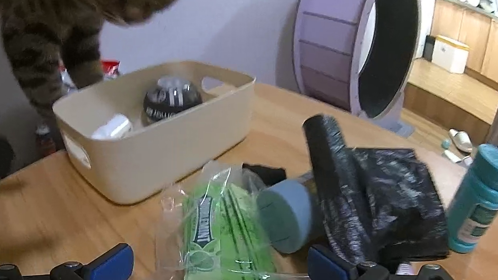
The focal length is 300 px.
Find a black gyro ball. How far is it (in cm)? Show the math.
Pixel: (171, 103)
Endpoints: (143, 107), (194, 85)
Size in the image = √((194 - 143)² + (107 - 85)²) = 56 px
Actual size ≈ 6.5 cm
Distance from the camera = focal length × actual size / size in the image = 300 × 6.5 / 56 = 34.8 cm
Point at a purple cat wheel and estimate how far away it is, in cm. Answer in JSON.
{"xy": [360, 35], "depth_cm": 84.2}
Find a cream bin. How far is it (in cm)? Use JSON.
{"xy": [148, 163], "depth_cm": 23.2}
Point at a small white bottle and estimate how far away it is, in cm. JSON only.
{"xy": [114, 126], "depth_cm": 30.5}
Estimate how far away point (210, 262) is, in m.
0.184
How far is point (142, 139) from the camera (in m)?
0.217
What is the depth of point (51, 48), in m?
0.257
